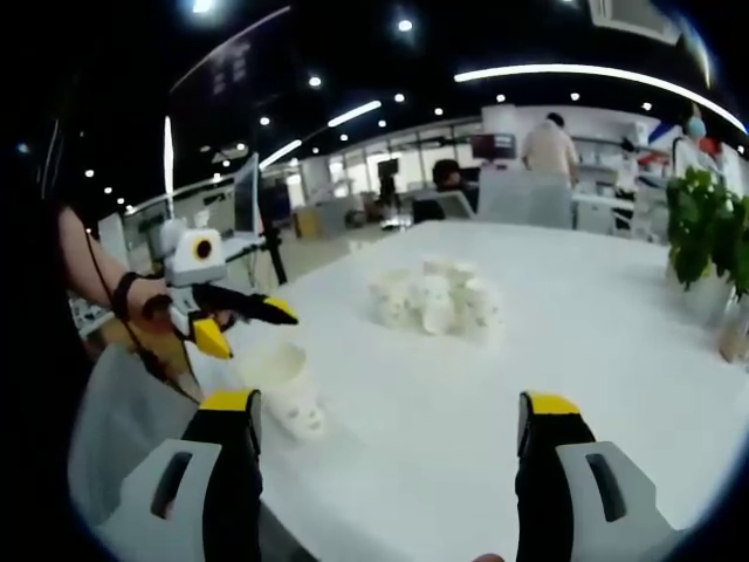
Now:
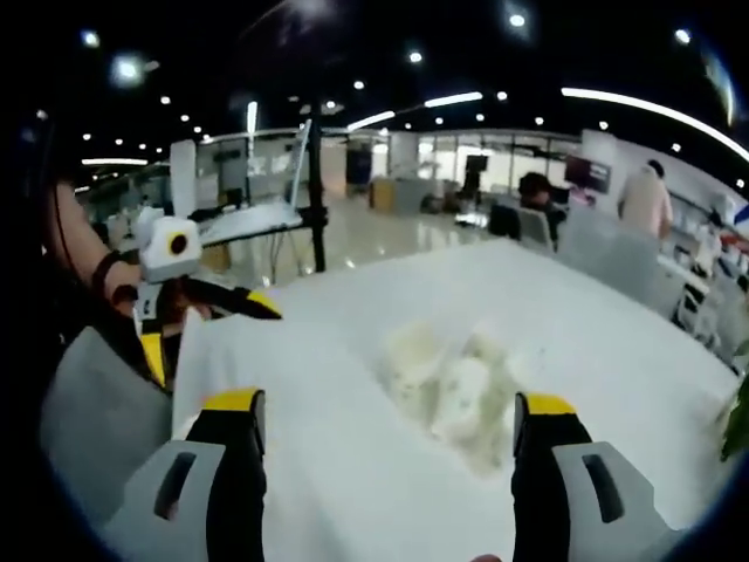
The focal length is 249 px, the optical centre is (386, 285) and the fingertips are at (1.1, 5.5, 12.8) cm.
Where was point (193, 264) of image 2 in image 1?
[219, 268]
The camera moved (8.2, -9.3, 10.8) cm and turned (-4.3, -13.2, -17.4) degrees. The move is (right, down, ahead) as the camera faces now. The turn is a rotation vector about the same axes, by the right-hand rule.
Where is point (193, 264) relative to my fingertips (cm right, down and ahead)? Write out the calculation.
In image 1: (219, 268)
Lens distortion: too large to triangulate
Estimated depth ≈ 22.2 cm
Right of the camera ≈ -22.2 cm
Down from the camera ≈ -2.4 cm
From the fingertips = (right, down, depth) - fingertips = (-22.2, -2.4, 22.2) - (1.1, 5.5, 12.8) = (-23.3, -7.9, 9.4) cm
Between the fingers? no
